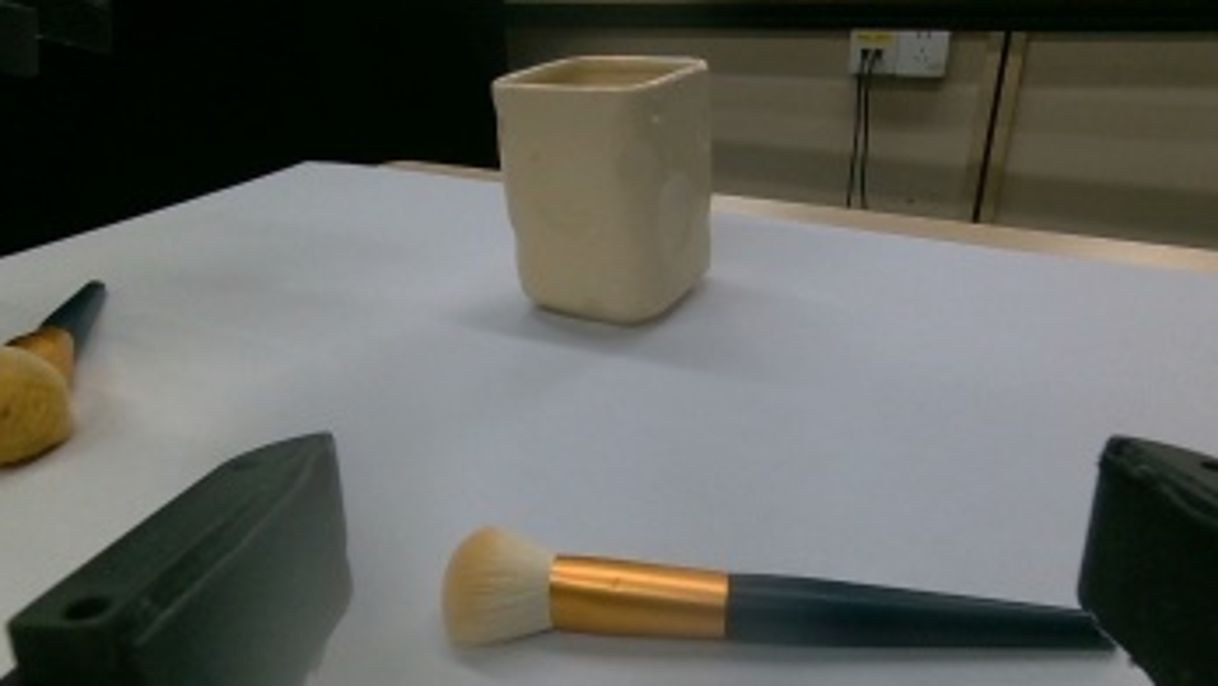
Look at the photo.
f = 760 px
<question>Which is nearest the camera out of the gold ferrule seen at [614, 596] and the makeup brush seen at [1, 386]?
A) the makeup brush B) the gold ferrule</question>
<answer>B</answer>
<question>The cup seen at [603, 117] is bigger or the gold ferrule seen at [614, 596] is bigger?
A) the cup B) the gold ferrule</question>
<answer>A</answer>
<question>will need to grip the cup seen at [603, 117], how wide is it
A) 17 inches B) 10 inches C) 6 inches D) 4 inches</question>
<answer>D</answer>
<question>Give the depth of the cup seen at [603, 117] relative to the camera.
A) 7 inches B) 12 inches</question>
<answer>B</answer>
